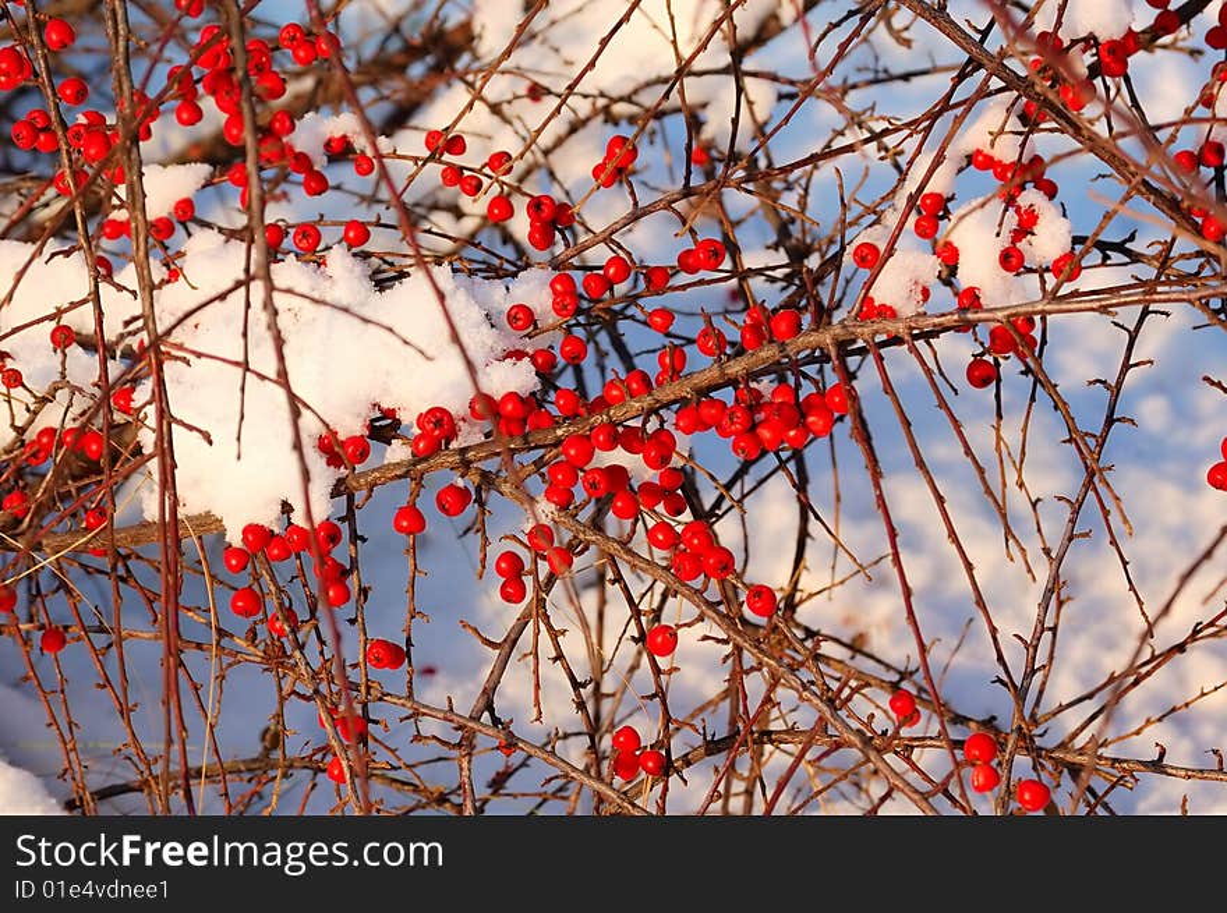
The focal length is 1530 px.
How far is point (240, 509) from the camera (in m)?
0.372
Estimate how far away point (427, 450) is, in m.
0.369
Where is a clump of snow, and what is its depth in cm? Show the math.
Location: (321, 368)
Opposite edges: (142, 432), (541, 296)
Apparent size = sqrt((541 - 142)^2 + (432 - 296)^2) = 422 px
Real size ≈ 10.3 cm
Depth = focal length * real size / apparent size = 1530 * 10.3 / 422 = 37.3 cm
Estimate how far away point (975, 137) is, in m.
0.397
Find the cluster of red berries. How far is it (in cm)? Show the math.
Location: (766, 418)
Opposite edges: (675, 425), (847, 411)
Apparent size = sqrt((847 - 675)^2 + (425 - 411)^2) = 173 px
Real size ≈ 4.0 cm
Depth = focal length * real size / apparent size = 1530 * 4.0 / 173 = 35.4 cm
